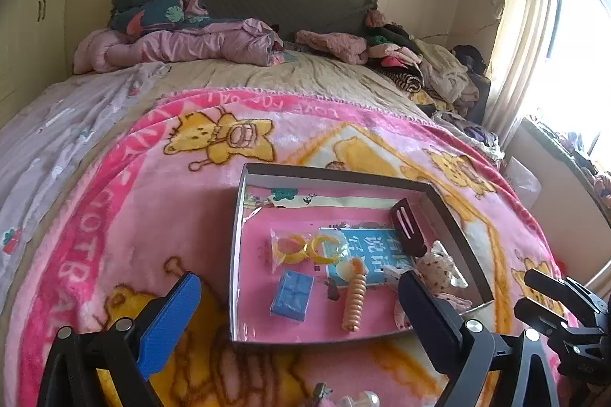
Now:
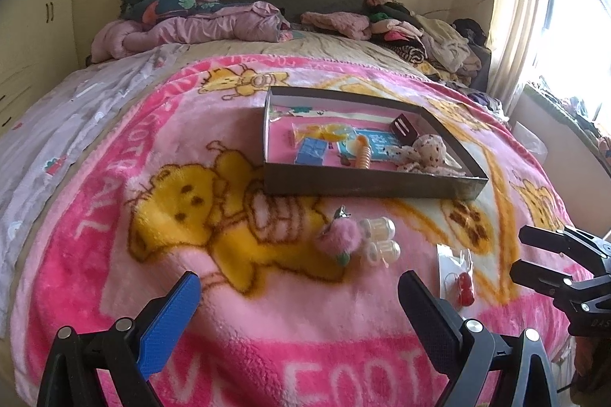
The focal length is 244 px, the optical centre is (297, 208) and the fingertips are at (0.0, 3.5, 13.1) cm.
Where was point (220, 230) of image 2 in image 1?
[188, 405]
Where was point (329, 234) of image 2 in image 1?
out of view
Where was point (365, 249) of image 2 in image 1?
out of view
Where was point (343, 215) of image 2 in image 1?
[324, 396]
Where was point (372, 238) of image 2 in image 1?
out of view
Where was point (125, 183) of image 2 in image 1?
[78, 312]
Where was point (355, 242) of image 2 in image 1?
out of view
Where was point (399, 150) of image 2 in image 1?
[400, 272]
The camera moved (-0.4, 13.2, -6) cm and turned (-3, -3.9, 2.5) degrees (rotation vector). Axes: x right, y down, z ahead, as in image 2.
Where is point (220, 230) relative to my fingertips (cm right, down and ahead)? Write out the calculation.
Same point in image 1: (188, 405)
Lens distortion: too large to triangulate
Estimated depth ~ 20.3 cm
Right of the camera ~ -6.7 cm
Down from the camera ~ 1.9 cm
Offset = (right, down, depth) - fingertips = (-6.7, 1.9, 20.3) - (0.0, 3.5, 13.1) = (-6.7, -1.6, 7.2) cm
If I closed now, would that point be between the fingertips? no
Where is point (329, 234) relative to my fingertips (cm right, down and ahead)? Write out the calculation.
Same point in image 1: out of view, so can't triangulate
Estimated depth ~ 18.7 cm
Right of the camera = (x - centre x) * depth / focal length = (329 - 297) * 18.7 / 244 = 2.5 cm
Down from the camera = (y - centre y) * depth / focal length = (234 - 208) * 18.7 / 244 = 2.0 cm
Offset = (right, down, depth) - fingertips = (2.5, 2.0, 18.7) - (0.0, 3.5, 13.1) = (2.5, -1.5, 5.6) cm
If I closed now, would that point be between the fingertips? no
